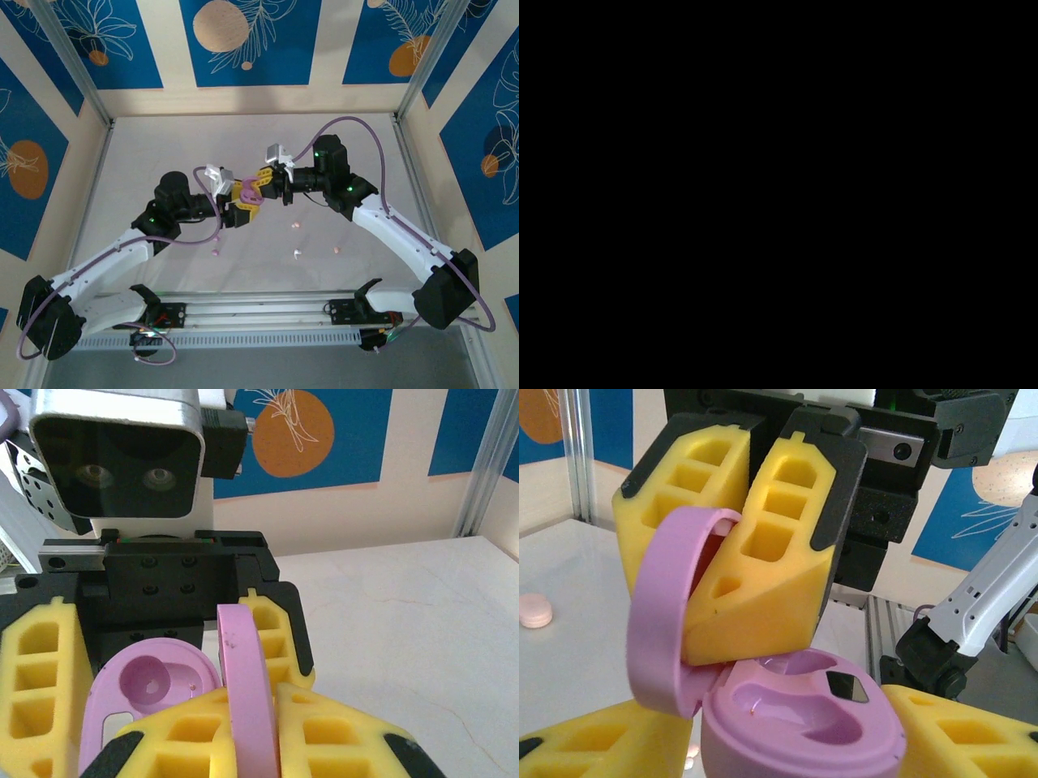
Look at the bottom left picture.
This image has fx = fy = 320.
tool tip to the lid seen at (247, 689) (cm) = 3
